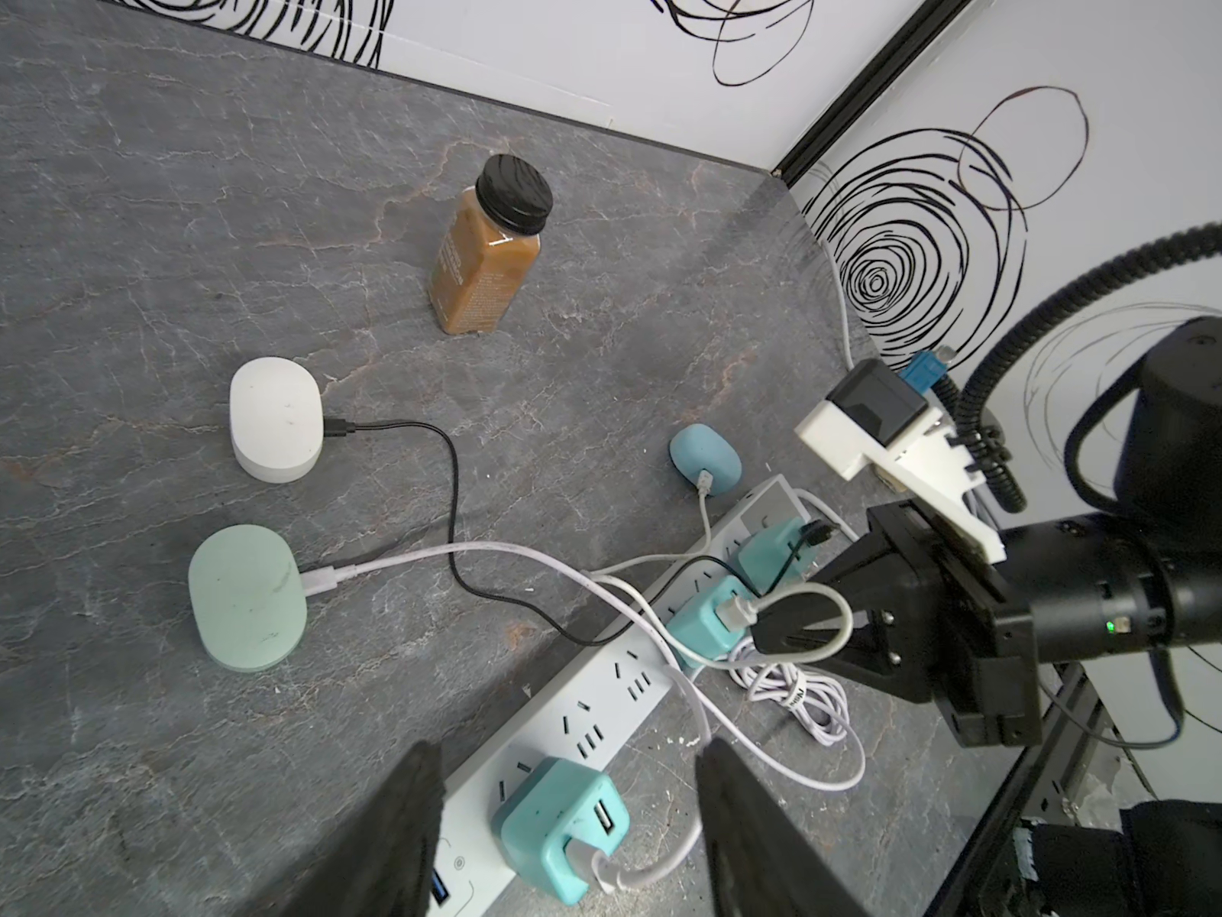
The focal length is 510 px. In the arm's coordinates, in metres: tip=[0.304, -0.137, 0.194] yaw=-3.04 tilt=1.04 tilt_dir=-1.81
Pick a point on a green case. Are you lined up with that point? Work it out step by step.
Green case: pixel (247, 598)
Going straight down, the gripper lands at: (369, 755)
Error right in the picture ≈ -0.064 m
Error up in the picture ≈ 0.055 m
Picture right, in the arm's axes = (cos(yaw), sin(yaw)) = (cos(-3.04), sin(-3.04)) = (-0.995, -0.101)
Picture up, in the arm's axes = (-sin(yaw), cos(yaw)) = (0.101, -0.995)
Move = error right × picture right + error up × picture up = -0.064 × (-0.995, -0.101) + 0.055 × (0.101, -0.995) = (0.069, -0.048) m
Goal = tip + move = (0.304, -0.137) + (0.069, -0.048) = (0.373, -0.185) m
Length of the move = √(0.069² + (-0.048)²) = 0.084 m
Lined up (within 0.02 m)? 0.084 ≥ 0.02, so no
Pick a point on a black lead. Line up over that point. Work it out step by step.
Black lead: pixel (455, 508)
Going straight down, the gripper lands at: (369, 755)
Error right in the picture ≈ 0.028 m
Error up in the picture ≈ 0.122 m
Picture right, in the arm's axes = (cos(yaw), sin(yaw)) = (cos(-3.04), sin(-3.04)) = (-0.995, -0.101)
Picture up, in the arm's axes = (-sin(yaw), cos(yaw)) = (0.101, -0.995)
Move = error right × picture right + error up × picture up = 0.028 × (-0.995, -0.101) + 0.122 × (0.101, -0.995) = (-0.016, -0.124) m
Goal = tip + move = (0.304, -0.137) + (-0.016, -0.124) = (0.288, -0.261) m
Length of the move = √((-0.016)² + (-0.124)²) = 0.125 m
Lined up already (within 0.02 m)? 0.125 ≥ 0.02, so no
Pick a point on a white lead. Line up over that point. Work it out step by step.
White lead: pixel (849, 614)
Going straight down, the gripper lands at: (369, 755)
Error right in the picture ≈ 0.190 m
Error up in the picture ≈ 0.055 m
Picture right, in the arm's axes = (cos(yaw), sin(yaw)) = (cos(-3.04), sin(-3.04)) = (-0.995, -0.101)
Picture up, in the arm's axes = (-sin(yaw), cos(yaw)) = (0.101, -0.995)
Move = error right × picture right + error up × picture up = 0.190 × (-0.995, -0.101) + 0.055 × (0.101, -0.995) = (-0.183, -0.074) m
Goal = tip + move = (0.304, -0.137) + (-0.183, -0.074) = (0.121, -0.211) m
Length of the move = √((-0.183)² + (-0.074)²) = 0.197 m
Lined up already (within 0.02 m)? 0.197 ≥ 0.02, so no
